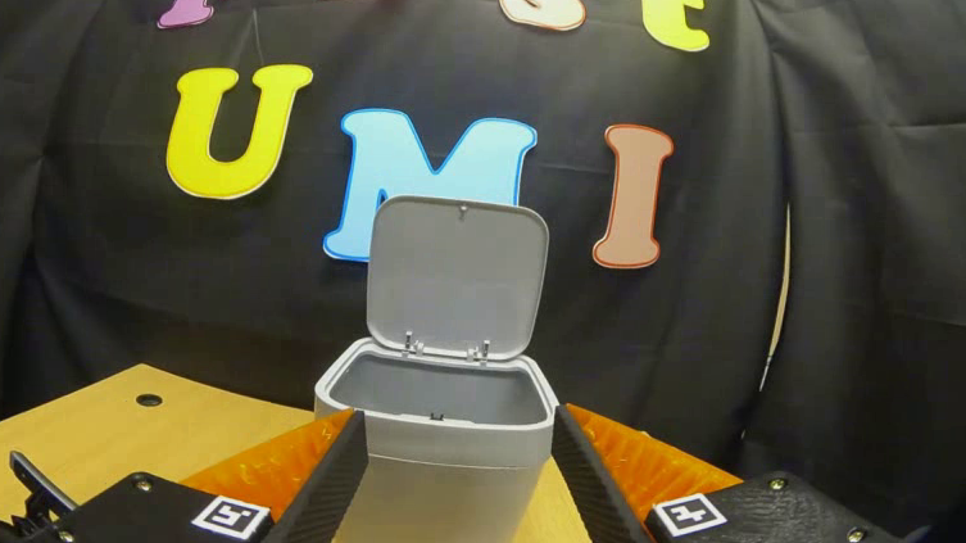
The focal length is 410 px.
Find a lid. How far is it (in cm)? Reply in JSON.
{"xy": [458, 250], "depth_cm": 43.5}
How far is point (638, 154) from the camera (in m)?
0.676
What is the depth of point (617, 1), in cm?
68.5
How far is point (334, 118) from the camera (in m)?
0.657
